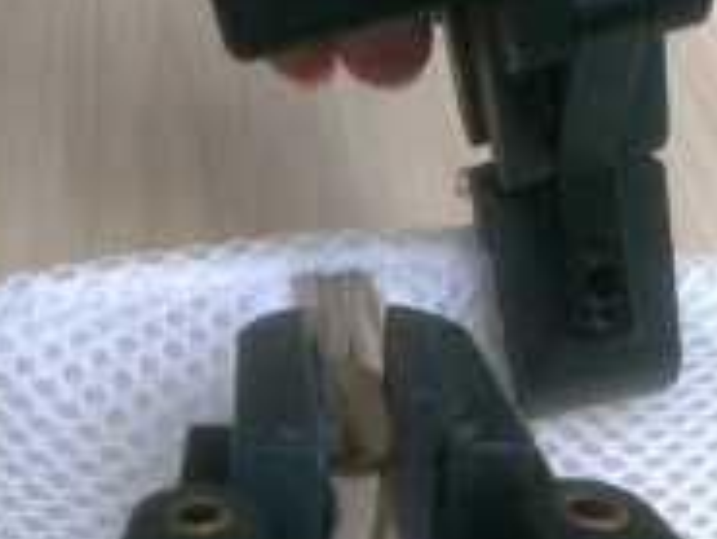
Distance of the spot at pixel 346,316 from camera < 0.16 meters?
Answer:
yep
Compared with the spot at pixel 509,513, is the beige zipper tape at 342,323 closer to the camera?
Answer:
nope
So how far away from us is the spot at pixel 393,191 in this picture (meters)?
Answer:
0.193 meters
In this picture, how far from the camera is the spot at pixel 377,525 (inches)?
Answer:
3.8 inches
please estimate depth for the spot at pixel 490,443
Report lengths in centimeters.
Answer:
7.3 centimeters
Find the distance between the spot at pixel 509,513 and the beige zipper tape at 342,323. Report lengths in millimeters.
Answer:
37 millimeters
